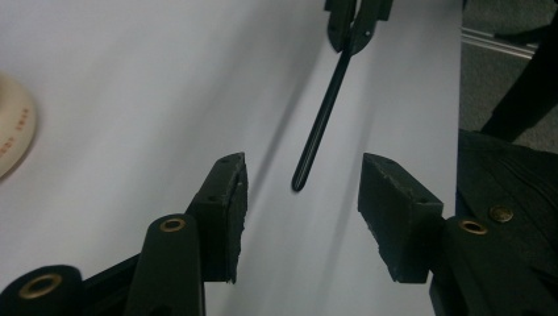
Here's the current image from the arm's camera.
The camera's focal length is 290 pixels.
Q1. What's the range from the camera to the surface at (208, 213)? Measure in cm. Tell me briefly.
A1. About 7.3 cm.

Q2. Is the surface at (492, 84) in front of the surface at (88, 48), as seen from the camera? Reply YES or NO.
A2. NO

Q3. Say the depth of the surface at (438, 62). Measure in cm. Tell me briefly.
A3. Roughly 25.1 cm.

